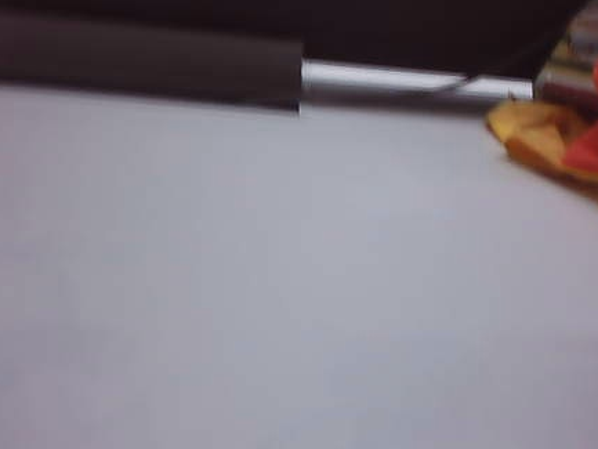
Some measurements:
(1) How far apart are the yellow cloth at pixel (546, 140) and the surface at (453, 158) in real space, point to point? Answer in cm.
Solution: About 9.2 cm
(2) Given the yellow cloth at pixel (546, 140) and the surface at (269, 438), return the one closer to the camera.
Solution: The surface at (269, 438)
(3) Given the surface at (460, 351) and the surface at (275, 203), return the one closer to the camera.
Solution: The surface at (460, 351)
(4) Tell me how far it is between the surface at (269, 438) and the surface at (82, 350). Answer in cm.
Solution: About 11.4 cm
(5) What's the depth to the surface at (384, 224)? Answer in cm.
Solution: About 47.4 cm
(6) I'm trying to figure out how much farther back the surface at (192, 96) is than the surface at (82, 350). Any idea? Answer in cm.
Solution: About 37.1 cm
(7) Camera-to-surface at (453, 158) range? Answer in cm.
Solution: About 60.1 cm
